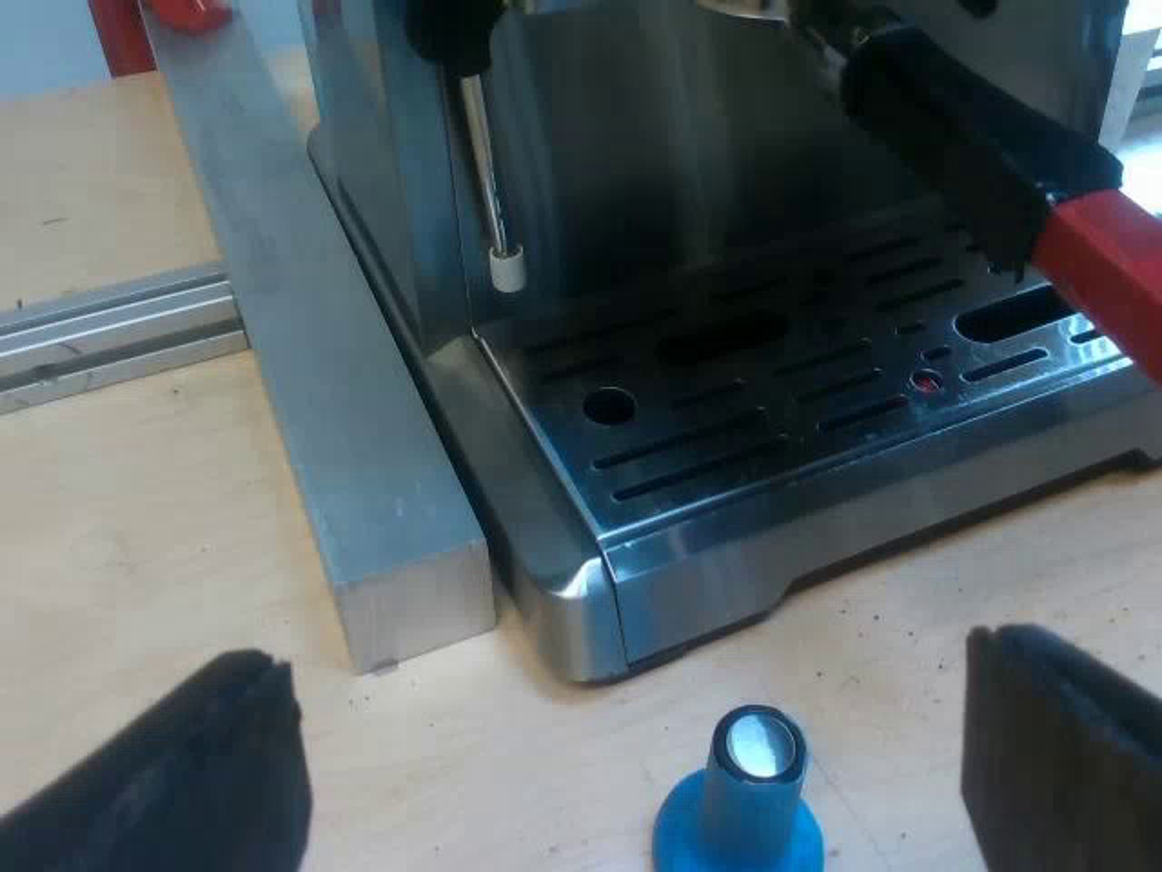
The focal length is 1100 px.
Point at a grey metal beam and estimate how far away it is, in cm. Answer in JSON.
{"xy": [309, 364], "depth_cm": 41.3}
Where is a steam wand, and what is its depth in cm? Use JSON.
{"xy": [487, 164], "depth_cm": 36.4}
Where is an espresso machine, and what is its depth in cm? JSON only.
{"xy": [727, 218], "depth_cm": 43.3}
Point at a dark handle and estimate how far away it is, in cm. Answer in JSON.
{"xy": [963, 137], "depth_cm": 25.0}
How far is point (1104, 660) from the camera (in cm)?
38.7
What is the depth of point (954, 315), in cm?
42.5
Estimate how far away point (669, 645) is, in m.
0.370
